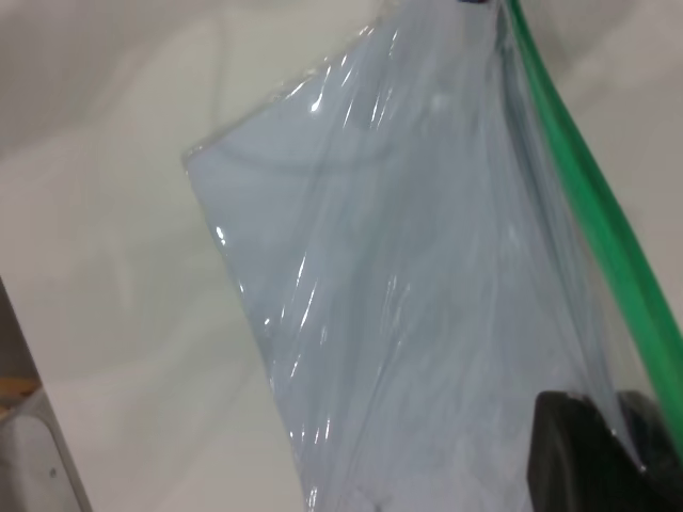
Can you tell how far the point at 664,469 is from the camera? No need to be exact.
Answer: Maybe 11 centimeters.
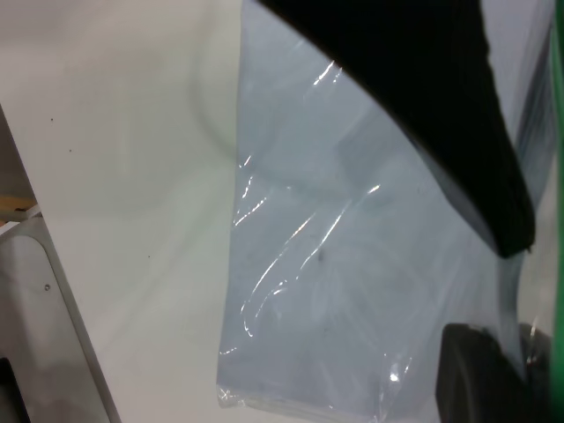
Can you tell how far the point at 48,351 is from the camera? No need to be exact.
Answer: Maybe 62 centimeters.
